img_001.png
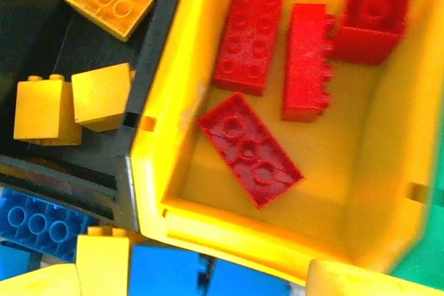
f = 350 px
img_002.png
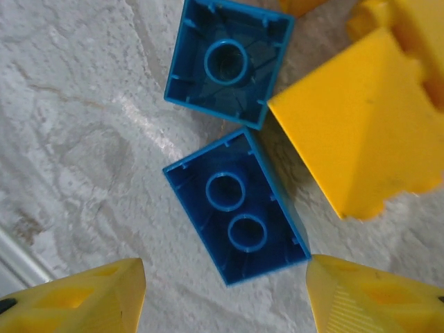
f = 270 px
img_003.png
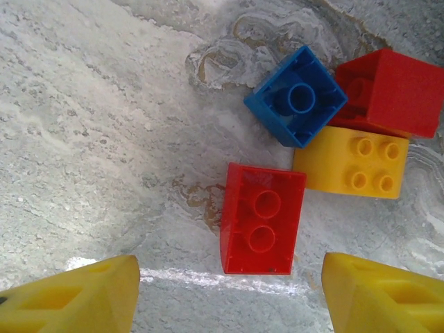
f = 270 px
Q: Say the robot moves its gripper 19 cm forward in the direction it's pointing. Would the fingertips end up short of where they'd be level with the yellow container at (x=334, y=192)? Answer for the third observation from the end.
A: no
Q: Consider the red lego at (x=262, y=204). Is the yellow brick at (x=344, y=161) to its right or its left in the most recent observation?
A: right
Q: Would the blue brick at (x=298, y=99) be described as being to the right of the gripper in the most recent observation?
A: yes
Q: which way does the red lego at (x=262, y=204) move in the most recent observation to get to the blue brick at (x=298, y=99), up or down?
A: up
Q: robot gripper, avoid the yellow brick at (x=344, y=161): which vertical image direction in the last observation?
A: down
